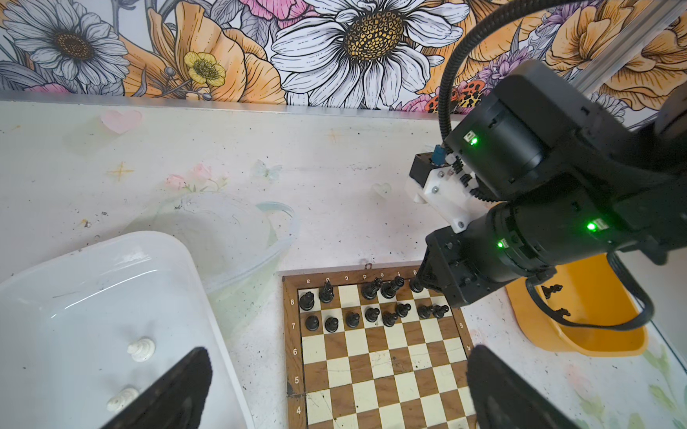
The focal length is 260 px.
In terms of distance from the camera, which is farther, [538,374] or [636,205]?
[538,374]

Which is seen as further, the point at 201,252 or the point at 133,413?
the point at 201,252

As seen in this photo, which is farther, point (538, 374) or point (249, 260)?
point (538, 374)

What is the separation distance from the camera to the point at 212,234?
1.150 feet

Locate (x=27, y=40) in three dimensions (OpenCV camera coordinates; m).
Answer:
(-0.438, -0.225, 0.360)

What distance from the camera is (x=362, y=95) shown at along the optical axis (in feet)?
1.826

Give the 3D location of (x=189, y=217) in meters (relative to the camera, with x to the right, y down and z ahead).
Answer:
(-0.207, 0.004, 0.354)

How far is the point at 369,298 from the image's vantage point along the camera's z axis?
340 mm

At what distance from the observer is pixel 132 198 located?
1.142 feet

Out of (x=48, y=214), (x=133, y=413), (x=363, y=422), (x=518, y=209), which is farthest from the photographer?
(x=48, y=214)

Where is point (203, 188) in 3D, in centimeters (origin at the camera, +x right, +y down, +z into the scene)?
(-20.3, -3.5, 38.0)

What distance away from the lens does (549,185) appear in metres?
0.178

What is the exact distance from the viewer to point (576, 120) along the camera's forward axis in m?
0.149

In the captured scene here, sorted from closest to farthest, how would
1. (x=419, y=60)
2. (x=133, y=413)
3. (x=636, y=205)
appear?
(x=133, y=413) < (x=636, y=205) < (x=419, y=60)

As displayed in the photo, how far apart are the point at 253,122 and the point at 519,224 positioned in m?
0.423

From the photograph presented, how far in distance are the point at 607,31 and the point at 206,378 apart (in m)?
0.872

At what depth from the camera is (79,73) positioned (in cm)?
40.6

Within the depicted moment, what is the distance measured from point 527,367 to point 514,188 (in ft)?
1.045

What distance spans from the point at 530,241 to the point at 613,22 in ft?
2.204

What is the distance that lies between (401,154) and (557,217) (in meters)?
0.362

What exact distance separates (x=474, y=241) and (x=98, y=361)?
0.373m

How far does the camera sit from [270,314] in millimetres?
320

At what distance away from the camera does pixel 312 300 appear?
30.3 centimetres
